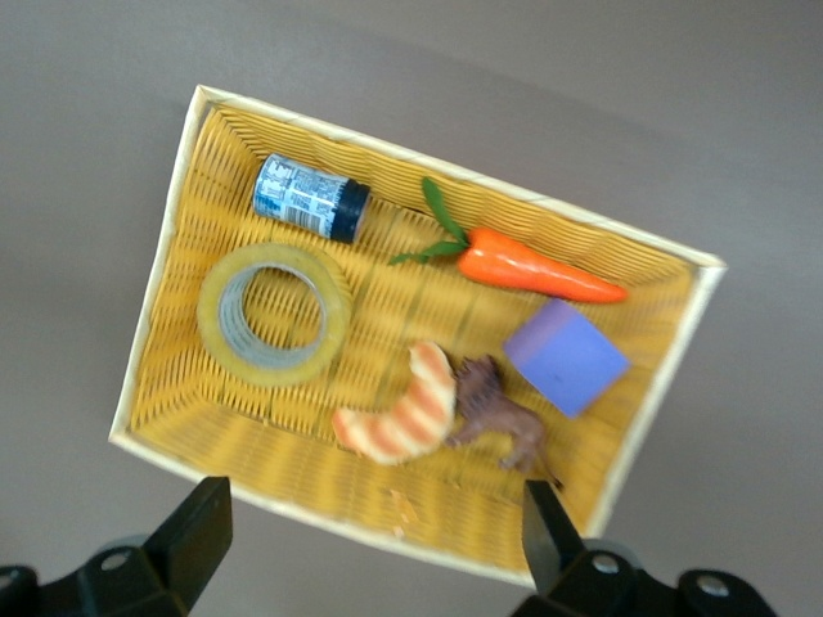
Suppose a hand presses on the camera-view left side of the tape and shoves it sideways; will the tape go away from the gripper or toward the gripper? -> Toward the gripper.
If you had to point to where the purple block located at (563, 356) isn't, would you point left or right of centre? -> Left.
In the camera view, which side of the purple block located at (563, 356), left or right, faces toward the gripper? -> Left.
Relative to the tape, is steering to the left a move away from or toward it? -> Toward.
